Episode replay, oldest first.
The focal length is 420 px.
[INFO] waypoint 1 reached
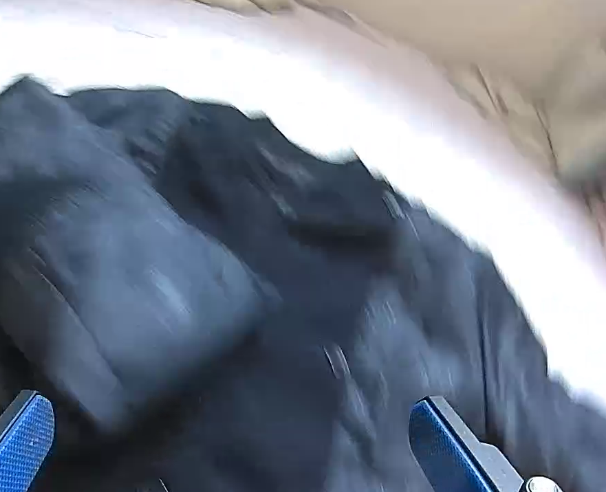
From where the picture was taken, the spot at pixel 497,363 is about 28.2 cm away.
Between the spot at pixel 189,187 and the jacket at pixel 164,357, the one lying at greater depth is the spot at pixel 189,187.
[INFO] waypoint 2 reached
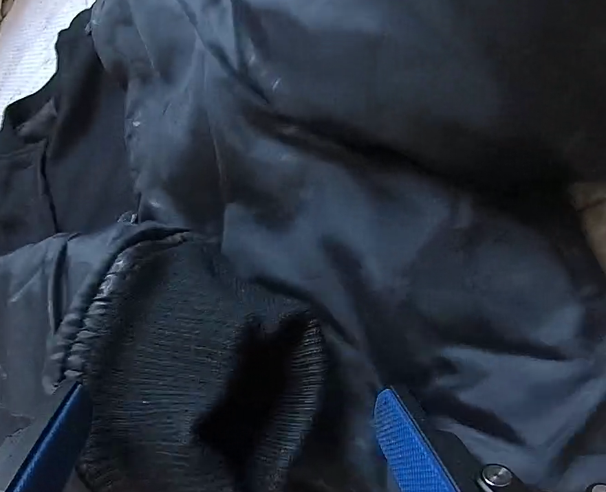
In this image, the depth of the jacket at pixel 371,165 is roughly 11.2 cm.
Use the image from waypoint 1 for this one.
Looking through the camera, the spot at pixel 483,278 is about 33.5 cm away.
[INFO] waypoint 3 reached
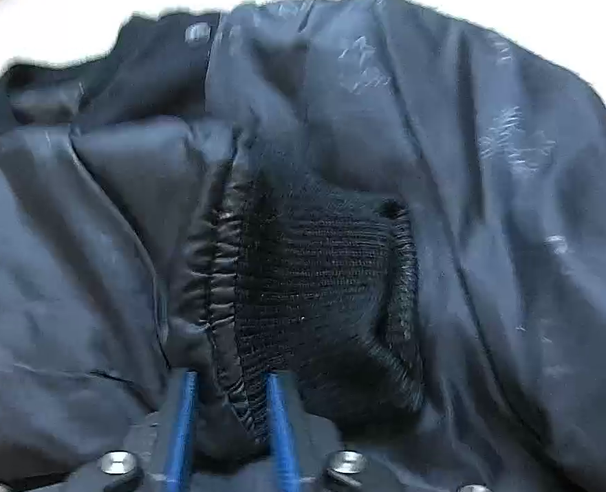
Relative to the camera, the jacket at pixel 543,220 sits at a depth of 9.5 cm.
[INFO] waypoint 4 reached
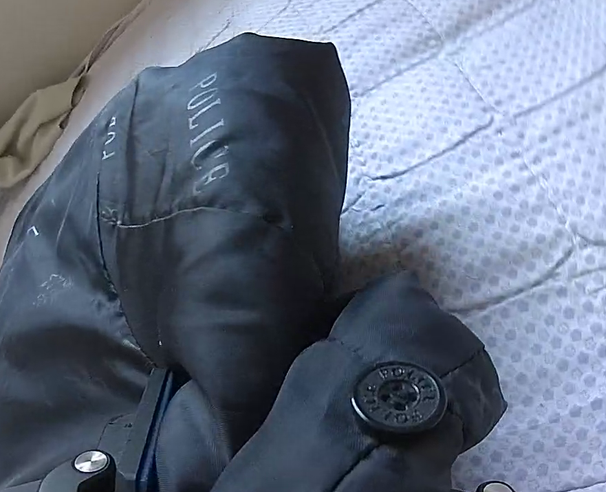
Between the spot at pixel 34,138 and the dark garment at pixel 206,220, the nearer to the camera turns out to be the dark garment at pixel 206,220.
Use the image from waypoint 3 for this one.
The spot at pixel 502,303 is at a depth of 9.4 cm.
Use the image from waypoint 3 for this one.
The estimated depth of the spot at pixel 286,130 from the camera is 15.1 cm.
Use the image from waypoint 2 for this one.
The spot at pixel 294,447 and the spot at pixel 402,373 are 3.4 cm apart.
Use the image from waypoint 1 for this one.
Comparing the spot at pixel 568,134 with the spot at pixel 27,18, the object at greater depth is the spot at pixel 568,134.
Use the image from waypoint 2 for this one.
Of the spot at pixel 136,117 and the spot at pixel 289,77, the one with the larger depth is the spot at pixel 136,117.
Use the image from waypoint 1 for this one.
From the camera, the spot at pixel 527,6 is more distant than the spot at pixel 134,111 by 34.8 cm.
